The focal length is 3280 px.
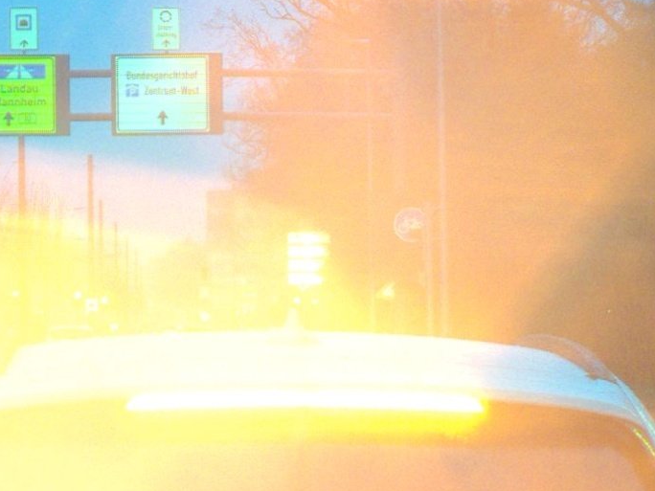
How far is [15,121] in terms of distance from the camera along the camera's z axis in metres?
69.0

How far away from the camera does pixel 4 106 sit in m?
69.2

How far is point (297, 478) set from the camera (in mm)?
4900

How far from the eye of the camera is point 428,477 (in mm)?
4895

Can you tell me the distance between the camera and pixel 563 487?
4907 millimetres

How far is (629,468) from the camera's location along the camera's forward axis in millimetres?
4911

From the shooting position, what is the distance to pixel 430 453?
4.87 metres

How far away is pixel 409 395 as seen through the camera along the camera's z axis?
5.14m

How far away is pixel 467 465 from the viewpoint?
492 cm
